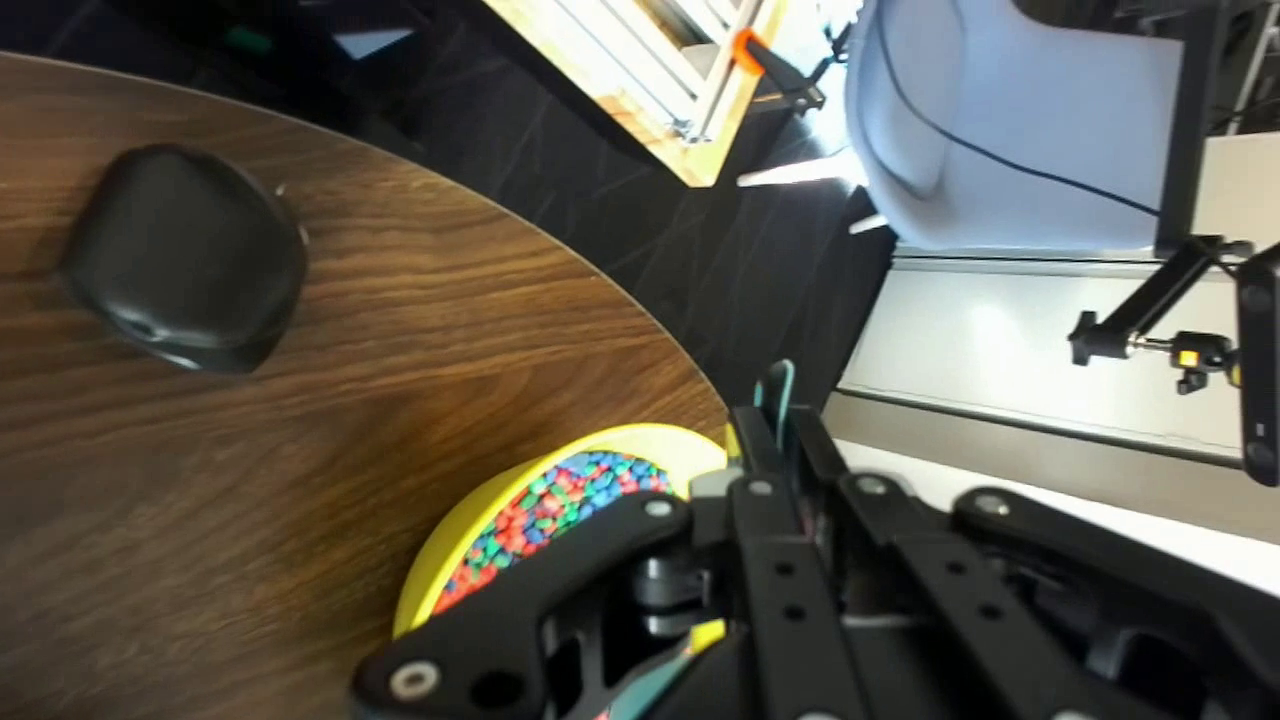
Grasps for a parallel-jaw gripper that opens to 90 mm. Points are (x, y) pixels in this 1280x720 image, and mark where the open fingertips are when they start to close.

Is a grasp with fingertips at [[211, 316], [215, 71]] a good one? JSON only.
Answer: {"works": false, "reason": "finger_hits_object"}

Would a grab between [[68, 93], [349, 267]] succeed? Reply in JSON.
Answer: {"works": true}

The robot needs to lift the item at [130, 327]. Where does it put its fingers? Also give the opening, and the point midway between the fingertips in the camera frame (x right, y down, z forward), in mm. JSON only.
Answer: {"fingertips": [[145, 396], [227, 127]], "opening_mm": 78, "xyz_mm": [-128, -29, 204]}

